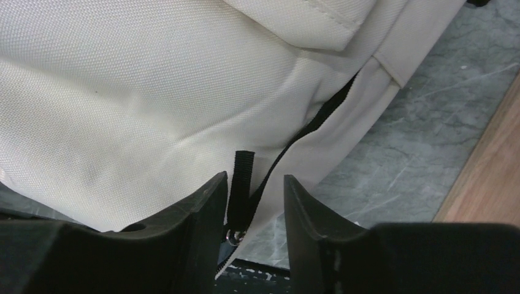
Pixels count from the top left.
<question>Determine the axial distance between the fingertips and the bag near (134, 92). [inches] No need to be exact.</question>
<answer>About 1 inch.</answer>
<question>The bag near (134, 92) left of the gripper? True or false?</question>
<answer>True.</answer>
<question>I'd like the distance from the camera to the black zip pull strap near (242, 177). [inches] No need to be exact.</question>
<answer>About 6 inches.</answer>
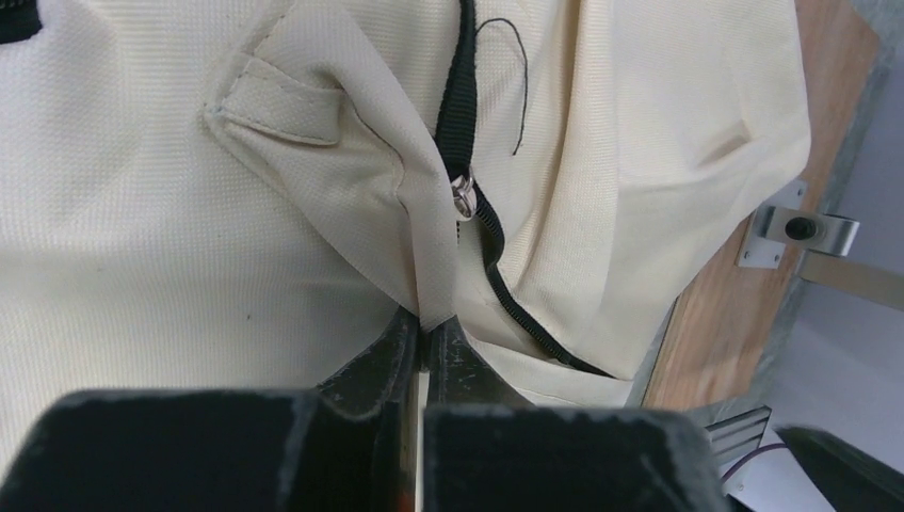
<question>The student bag near (160, 245) left of the gripper? True or false?</question>
<answer>True.</answer>
<question>I'd like the distance from the camera to the student bag near (160, 245). [inches] No need to be exact.</question>
<answer>About 4 inches.</answer>
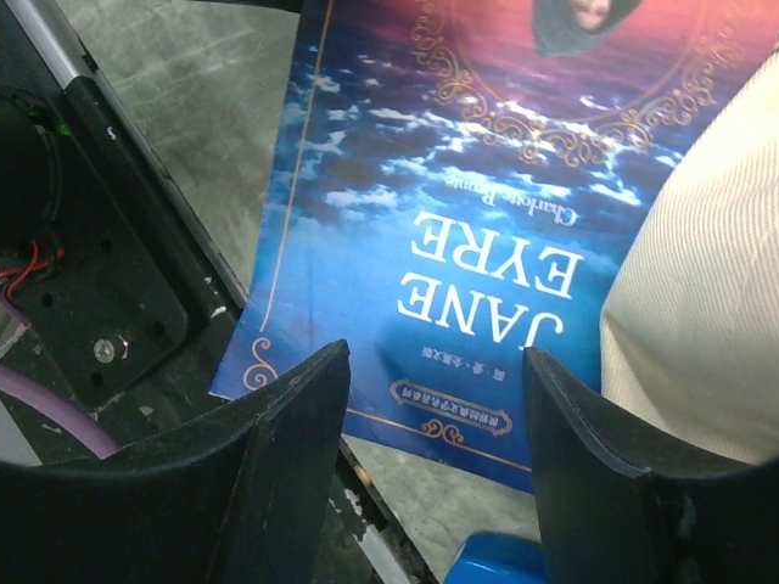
<question>The black rail near (136, 280) left of the gripper? True or false?</question>
<answer>True.</answer>
<question>I'd like the distance from the camera to the black rail near (136, 280). [inches] No need to be exact.</question>
<answer>About 8 inches.</answer>
